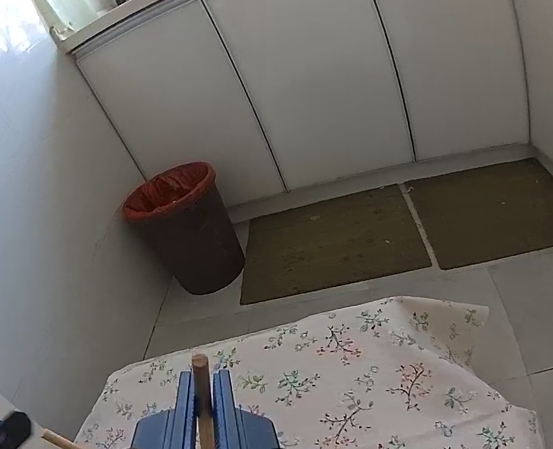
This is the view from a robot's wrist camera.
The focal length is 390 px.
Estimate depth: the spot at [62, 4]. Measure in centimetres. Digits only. 88.6
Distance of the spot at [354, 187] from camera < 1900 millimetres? Yes.
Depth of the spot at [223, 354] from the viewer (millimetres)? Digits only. 501
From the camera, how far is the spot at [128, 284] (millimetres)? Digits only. 946
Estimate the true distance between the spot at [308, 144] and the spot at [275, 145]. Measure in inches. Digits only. 3.6
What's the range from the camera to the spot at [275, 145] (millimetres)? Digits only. 1090
